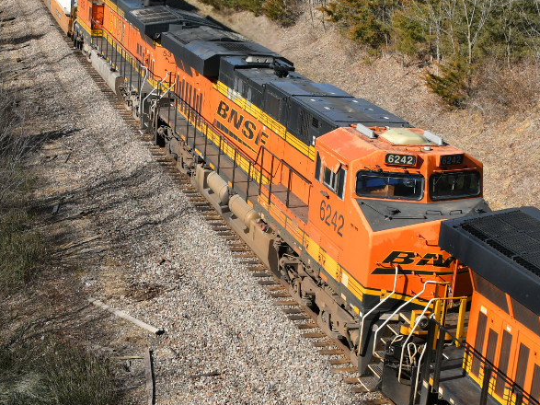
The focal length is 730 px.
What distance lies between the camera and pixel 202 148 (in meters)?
19.6

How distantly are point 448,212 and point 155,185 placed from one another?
35.8ft

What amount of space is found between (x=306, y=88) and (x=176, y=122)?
6674 mm

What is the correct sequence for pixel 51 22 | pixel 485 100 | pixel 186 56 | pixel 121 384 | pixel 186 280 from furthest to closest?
pixel 51 22
pixel 485 100
pixel 186 56
pixel 186 280
pixel 121 384

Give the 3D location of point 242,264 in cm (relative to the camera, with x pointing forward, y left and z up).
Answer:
(1628, 61, -137)

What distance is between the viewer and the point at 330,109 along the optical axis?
13.9m

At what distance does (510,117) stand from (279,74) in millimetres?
9827

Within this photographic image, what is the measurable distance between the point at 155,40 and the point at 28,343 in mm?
12280

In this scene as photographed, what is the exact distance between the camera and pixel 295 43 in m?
37.6

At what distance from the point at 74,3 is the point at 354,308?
2795 cm

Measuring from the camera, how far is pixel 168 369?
1250 cm

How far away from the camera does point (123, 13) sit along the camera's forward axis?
87.0ft

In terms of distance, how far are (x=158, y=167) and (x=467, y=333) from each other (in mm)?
13297

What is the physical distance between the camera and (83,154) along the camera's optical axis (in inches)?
912

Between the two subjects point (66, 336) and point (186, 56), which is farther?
point (186, 56)

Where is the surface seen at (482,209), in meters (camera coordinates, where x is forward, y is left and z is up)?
(11.85, -3.44, -0.11)

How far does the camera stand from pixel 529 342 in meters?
9.00

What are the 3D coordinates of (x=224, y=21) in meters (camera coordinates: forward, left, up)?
(45.35, 2.80, 11.24)

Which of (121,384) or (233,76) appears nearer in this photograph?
(121,384)

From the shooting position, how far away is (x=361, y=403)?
11.6 metres

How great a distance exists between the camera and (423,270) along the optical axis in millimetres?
11105

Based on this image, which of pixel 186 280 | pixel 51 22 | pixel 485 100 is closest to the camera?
pixel 186 280

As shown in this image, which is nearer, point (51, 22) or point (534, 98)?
point (534, 98)
